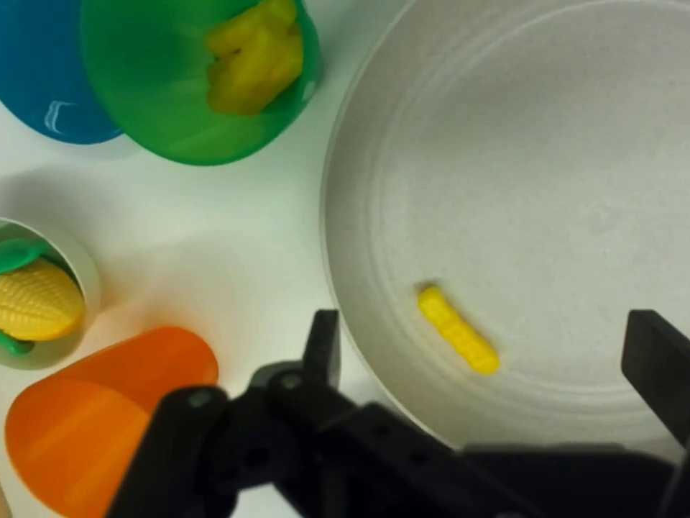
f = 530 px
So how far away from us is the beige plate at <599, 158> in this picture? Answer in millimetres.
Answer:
229
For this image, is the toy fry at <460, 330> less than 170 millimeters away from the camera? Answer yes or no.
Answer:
no
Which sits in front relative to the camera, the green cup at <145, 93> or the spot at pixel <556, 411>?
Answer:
green cup at <145, 93>
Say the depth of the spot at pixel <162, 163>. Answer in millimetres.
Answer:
271
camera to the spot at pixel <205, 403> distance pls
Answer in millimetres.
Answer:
108
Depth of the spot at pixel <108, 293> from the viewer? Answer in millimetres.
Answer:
300
